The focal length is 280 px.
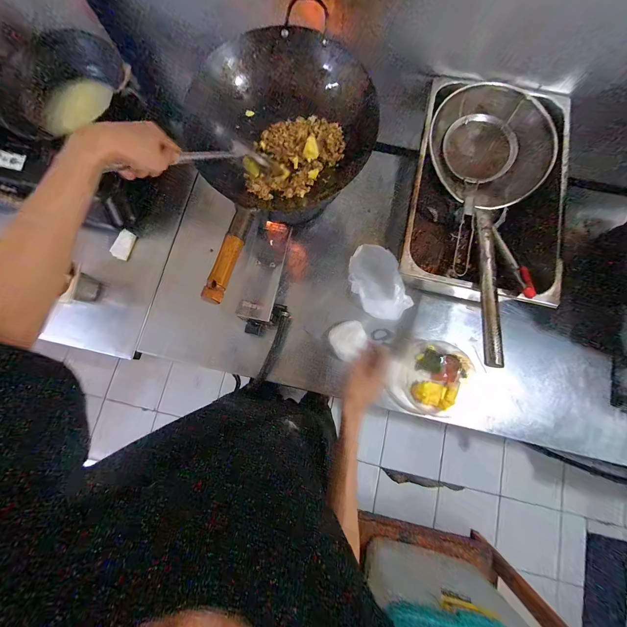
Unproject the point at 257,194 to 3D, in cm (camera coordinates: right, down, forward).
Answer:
(-12.4, -26.3, 61.2)

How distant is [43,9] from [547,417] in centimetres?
149.7

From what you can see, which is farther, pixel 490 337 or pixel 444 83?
pixel 444 83

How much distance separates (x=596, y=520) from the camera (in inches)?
49.77

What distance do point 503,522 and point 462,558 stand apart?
2.845ft

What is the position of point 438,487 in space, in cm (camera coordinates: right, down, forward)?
(64.0, 88.7, 141.5)

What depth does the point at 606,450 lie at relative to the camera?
0.620 m

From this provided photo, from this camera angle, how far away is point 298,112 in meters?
0.643

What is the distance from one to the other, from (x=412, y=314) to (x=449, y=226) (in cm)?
23.1

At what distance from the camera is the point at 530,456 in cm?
156.3

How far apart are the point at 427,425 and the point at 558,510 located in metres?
0.870

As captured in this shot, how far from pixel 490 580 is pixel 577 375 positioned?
1091mm

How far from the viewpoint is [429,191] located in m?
0.685

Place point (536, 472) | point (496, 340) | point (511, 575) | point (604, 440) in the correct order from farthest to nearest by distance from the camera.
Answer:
point (536, 472) → point (511, 575) → point (604, 440) → point (496, 340)

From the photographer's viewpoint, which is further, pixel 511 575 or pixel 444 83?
pixel 511 575

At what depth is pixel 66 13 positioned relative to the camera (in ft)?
2.171

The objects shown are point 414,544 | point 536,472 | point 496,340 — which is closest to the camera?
point 496,340

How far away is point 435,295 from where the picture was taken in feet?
2.301

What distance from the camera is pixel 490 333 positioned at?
1.636 ft

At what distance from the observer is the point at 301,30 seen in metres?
0.573

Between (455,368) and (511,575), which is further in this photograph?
(511,575)

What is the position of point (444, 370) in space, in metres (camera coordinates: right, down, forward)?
(0.305, 0.133, 0.648)

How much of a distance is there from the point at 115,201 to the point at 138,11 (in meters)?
0.408
